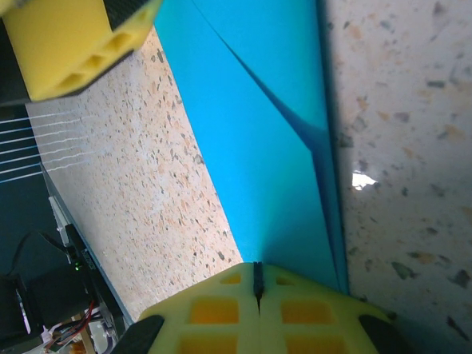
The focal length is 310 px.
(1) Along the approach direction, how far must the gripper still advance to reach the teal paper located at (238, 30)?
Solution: 0.3 inches
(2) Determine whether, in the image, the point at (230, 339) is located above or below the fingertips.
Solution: below
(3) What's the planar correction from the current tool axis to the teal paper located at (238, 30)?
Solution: 0.2 inches to the left / 2.7 inches up
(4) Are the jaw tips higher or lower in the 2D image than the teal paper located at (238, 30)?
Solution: lower
